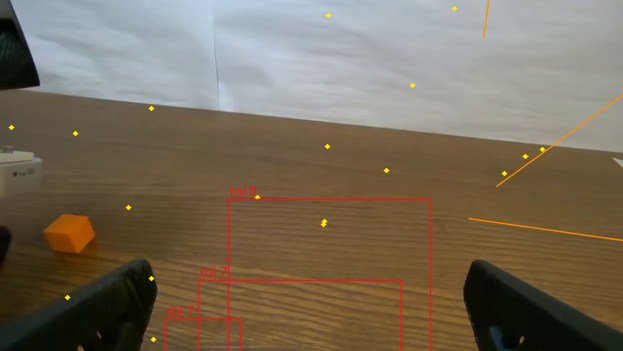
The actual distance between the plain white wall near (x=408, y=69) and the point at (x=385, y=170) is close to 20.2 cm.
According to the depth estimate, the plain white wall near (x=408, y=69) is 56.3 cm from the camera.
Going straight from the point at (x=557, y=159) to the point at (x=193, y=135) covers 65.1 cm.
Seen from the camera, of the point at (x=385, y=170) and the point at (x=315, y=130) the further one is the point at (x=315, y=130).
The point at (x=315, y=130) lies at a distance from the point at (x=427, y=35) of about 24.8 cm.
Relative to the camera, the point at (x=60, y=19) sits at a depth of 57.2 cm.
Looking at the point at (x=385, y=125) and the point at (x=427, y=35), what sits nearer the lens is the point at (x=427, y=35).
